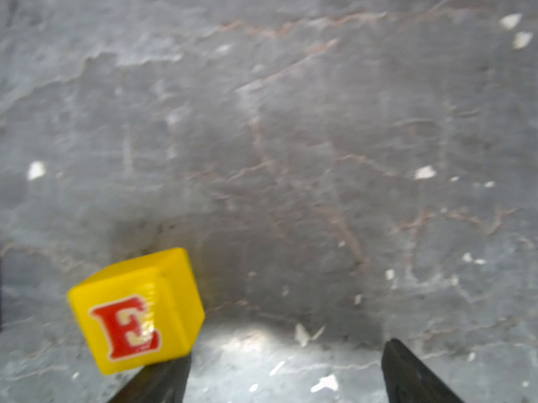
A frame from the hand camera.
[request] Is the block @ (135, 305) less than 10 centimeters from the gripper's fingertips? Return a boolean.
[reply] True
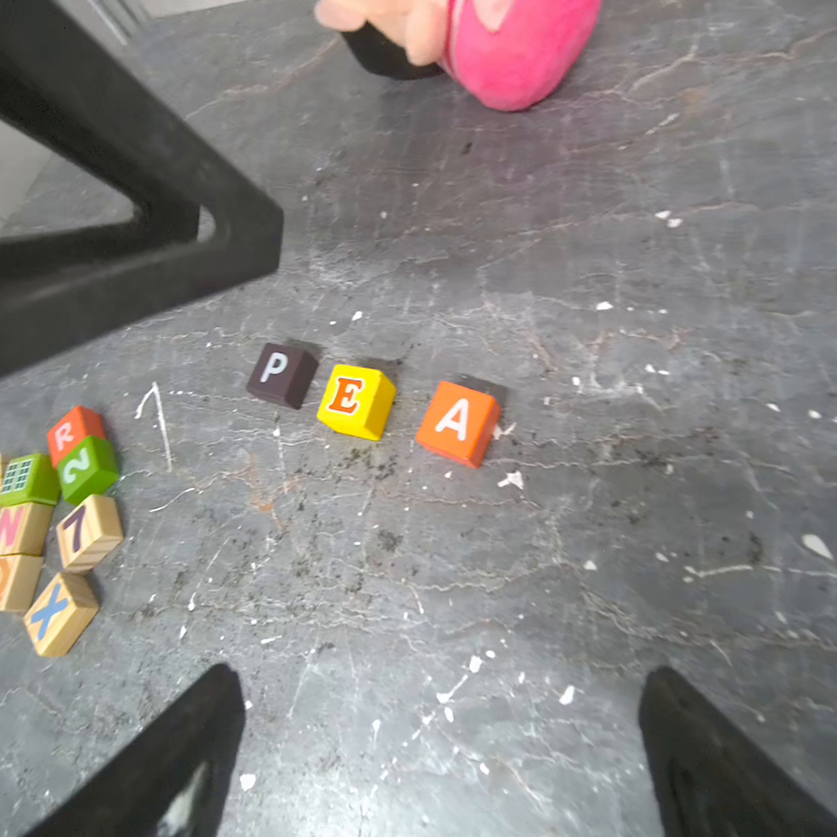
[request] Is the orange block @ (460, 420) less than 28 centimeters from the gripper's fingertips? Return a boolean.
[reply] True
